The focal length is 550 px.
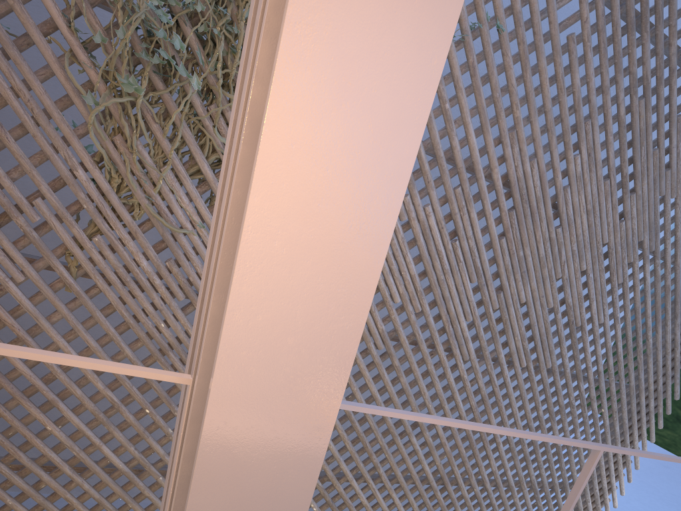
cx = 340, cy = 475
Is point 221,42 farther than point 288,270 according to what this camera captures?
Yes

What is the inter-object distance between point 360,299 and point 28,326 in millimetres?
3188

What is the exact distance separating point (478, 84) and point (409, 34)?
6.75ft

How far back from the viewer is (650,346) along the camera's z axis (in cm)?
342

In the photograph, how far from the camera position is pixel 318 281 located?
550 millimetres

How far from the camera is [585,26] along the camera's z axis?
86.9 inches

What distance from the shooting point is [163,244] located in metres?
1.96

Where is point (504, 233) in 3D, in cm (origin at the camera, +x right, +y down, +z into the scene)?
(76, -112, 254)

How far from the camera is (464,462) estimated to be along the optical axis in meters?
3.17

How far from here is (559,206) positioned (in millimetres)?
2593

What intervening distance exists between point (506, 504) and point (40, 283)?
283 centimetres

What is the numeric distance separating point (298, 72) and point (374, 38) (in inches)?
2.9

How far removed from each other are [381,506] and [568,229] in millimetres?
1671

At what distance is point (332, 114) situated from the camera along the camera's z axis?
48 centimetres

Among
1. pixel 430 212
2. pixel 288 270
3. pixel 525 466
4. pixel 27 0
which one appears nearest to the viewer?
pixel 288 270

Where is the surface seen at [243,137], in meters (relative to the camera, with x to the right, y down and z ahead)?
(-0.10, -0.33, 0.54)

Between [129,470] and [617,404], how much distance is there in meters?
3.11

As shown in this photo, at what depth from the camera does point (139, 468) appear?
240cm

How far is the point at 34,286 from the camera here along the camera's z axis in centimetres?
304

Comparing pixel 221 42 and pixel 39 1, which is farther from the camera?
pixel 39 1

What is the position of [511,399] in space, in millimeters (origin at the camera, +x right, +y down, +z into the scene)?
(962, -429, 3087)

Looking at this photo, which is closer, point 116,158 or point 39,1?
point 116,158

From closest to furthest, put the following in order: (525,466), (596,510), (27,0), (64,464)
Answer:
(27,0) < (64,464) < (525,466) < (596,510)
